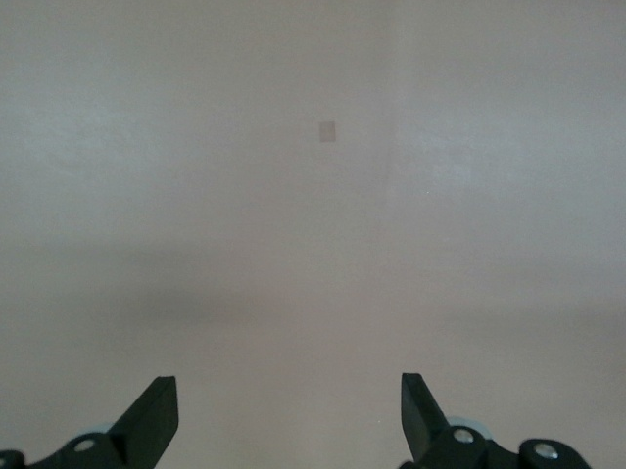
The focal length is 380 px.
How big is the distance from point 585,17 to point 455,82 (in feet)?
0.681

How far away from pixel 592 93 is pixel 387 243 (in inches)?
14.88

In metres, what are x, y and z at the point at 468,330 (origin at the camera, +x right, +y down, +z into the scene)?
(0.251, 0.155, 0.606)

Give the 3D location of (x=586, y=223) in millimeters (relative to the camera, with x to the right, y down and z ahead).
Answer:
(428, -17, 587)

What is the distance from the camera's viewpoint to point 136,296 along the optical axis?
0.592m

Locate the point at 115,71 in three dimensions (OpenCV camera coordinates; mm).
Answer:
(-287, -236, 551)

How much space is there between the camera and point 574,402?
24.56 inches

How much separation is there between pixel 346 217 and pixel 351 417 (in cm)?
33.2

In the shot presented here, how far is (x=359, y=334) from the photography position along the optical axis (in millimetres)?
604

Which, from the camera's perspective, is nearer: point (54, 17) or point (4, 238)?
point (54, 17)

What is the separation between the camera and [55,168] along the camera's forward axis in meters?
0.566

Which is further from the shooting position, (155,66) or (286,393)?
(286,393)

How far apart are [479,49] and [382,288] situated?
0.383 m

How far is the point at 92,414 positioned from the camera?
2.019 ft

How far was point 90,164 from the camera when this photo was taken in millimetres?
566

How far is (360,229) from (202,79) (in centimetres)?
32.1

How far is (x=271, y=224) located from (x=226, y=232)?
70mm

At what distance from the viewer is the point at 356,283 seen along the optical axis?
0.594 m

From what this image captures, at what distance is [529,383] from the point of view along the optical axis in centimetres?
61.8

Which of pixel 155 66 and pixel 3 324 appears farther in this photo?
pixel 3 324

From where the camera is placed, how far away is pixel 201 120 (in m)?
0.561
